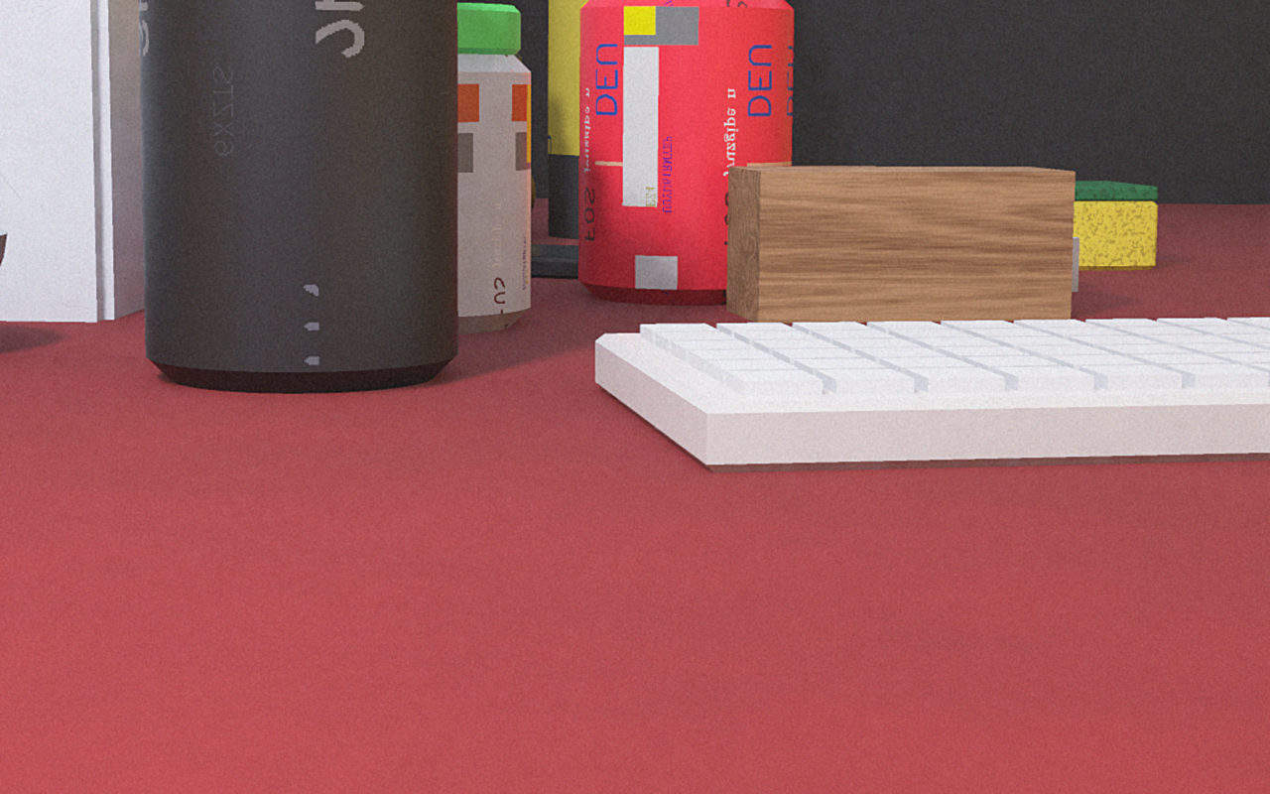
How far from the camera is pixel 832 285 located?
760mm

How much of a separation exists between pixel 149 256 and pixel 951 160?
995 millimetres

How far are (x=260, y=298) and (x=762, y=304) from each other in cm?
22.5

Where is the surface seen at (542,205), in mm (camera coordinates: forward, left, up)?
(1444, 56, 115)

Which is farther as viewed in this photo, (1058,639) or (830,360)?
(830,360)

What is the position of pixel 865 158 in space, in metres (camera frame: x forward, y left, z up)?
(1.527, -0.147, 0.152)

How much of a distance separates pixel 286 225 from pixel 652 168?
0.254m

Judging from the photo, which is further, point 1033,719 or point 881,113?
point 881,113

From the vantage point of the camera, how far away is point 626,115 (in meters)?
0.806

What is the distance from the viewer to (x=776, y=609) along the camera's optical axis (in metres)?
0.348

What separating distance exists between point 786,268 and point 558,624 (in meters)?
0.429

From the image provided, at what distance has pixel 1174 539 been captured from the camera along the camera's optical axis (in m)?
0.404

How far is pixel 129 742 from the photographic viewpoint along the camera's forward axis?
27.6 cm

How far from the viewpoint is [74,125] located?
738 millimetres

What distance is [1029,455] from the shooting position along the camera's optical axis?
478 mm

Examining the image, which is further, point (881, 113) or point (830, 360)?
point (881, 113)

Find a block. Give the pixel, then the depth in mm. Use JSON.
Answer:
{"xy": [899, 243], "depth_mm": 762}

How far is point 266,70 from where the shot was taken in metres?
0.564
